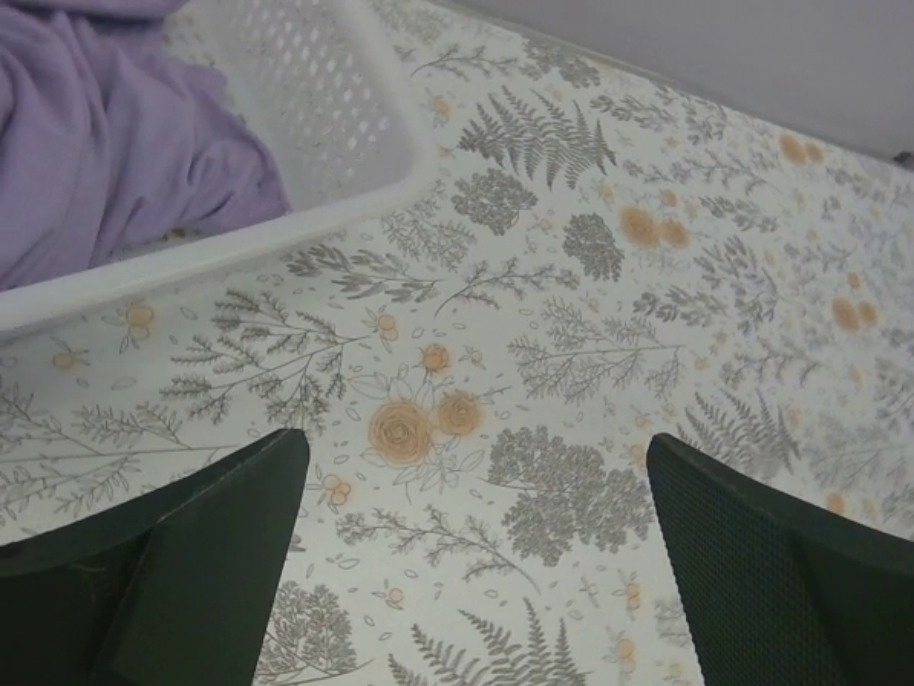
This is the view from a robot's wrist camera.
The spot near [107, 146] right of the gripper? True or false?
false
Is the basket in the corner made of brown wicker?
No, the basket is white and looks like plastic.
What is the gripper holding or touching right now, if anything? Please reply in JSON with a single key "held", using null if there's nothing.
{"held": null}
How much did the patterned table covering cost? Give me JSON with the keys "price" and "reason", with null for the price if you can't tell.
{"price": null, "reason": "The photo doesn't show what the covering cost."}
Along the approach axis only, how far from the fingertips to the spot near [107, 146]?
20.0 centimetres
